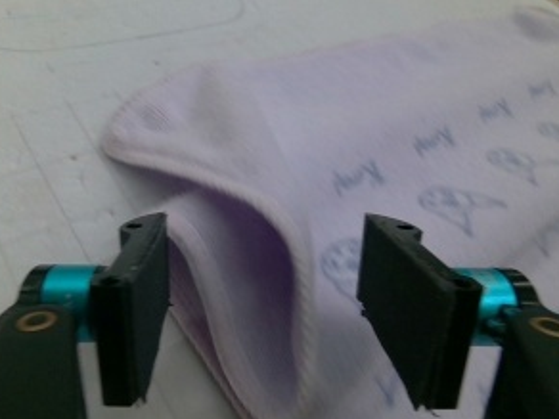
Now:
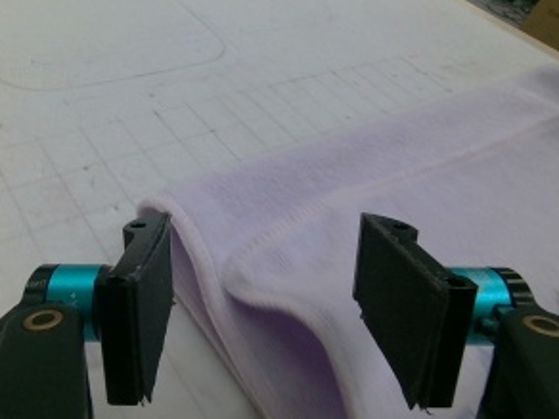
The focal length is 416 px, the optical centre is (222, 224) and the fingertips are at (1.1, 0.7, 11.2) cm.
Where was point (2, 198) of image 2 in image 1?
out of view
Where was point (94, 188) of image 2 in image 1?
[84, 185]
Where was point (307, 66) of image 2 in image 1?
[337, 33]
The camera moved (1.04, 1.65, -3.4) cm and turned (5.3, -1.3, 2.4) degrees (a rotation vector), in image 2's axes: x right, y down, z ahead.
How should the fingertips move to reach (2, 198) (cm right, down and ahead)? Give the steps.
Match in image 1: out of view, so can't triangulate
Estimated depth ≈ 15.7 cm
Right of the camera = (x − centre x) × depth ÷ focal length = (2 − 222) × 15.7 ÷ 416 = -8.3 cm
Down from the camera = (y − centre y) × depth ÷ focal length = (198 − 224) × 15.7 ÷ 416 = -1.0 cm
Offset = (right, down, depth) − fingertips = (-8.3, -1.0, 15.7) − (1.1, 0.7, 11.2) = (-9.4, -1.7, 4.5) cm
Would the fingertips close on that exact spot? no
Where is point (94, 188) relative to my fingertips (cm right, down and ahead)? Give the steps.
Match in image 1: (84, 185)
Lens distortion: small
Corrected for the turn = (84, 185) rotated by (-5.3, 1.3, -2.4) degrees = (94, 229)
Shift in y = 229 − 188 = 41 px
Pixels from centre = 229 − 224 = 5 px
Depth = (focal length × move down − pixels from centre × move ahead) ÷ shift = (416 × 1.65 − 5 × (-3.4)) ÷ 41 = (686.4 − (-17)) ÷ 41 = 703.4 ÷ 41 = 17.2 cm
Right of the camera = (x − centre x) × depth ÷ focal length = (94 − 222) × 17.2 ÷ 416 = -5.3 cm
Down from the camera = (y − centre y) × depth ÷ focal length = (188 − 224) × 17.2 ÷ 416 = -1.5 cm
Offset = (right, down, depth) − fingertips = (-5.3, -1.5, 17.2) − (1.1, 0.7, 11.2) = (-6.4, -2.2, 6.0) cm
Would the fingertips close on that exact spot? no
